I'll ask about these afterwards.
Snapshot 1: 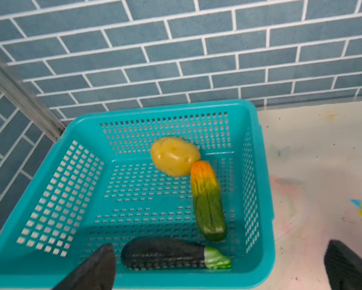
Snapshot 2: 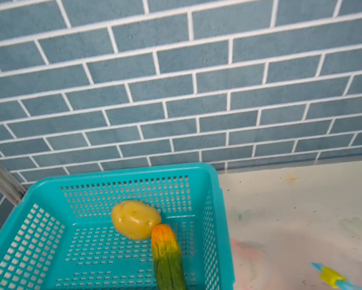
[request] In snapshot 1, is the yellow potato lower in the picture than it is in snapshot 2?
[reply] no
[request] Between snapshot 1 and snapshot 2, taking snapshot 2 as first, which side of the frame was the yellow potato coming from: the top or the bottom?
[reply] the bottom
